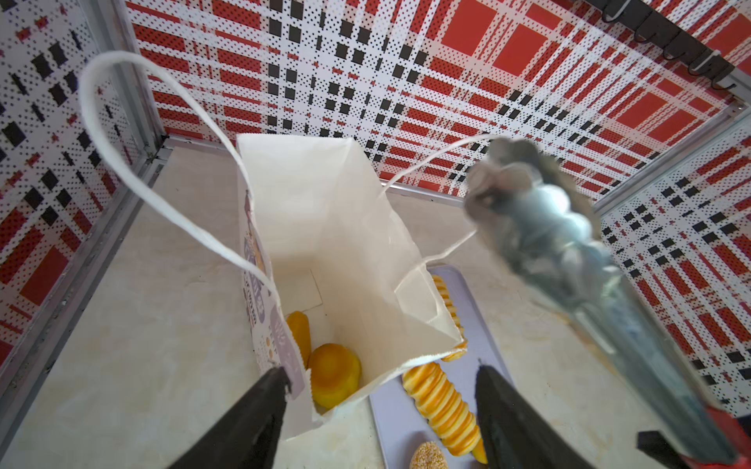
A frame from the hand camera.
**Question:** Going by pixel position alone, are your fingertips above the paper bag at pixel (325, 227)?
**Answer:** No.

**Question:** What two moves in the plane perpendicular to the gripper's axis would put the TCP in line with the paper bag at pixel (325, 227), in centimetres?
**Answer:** Go 7.4 cm left and 7.4 cm down.

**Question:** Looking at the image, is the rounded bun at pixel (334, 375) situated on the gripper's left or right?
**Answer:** I'm going with left.

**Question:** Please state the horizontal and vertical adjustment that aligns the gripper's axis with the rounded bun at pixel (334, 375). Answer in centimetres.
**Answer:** Move 5.8 cm left and 21.9 cm down.

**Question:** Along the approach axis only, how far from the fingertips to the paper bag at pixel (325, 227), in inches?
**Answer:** 10.9 in along the approach axis.

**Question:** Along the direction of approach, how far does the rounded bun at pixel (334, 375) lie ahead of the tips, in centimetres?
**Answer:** 16.5 cm ahead.

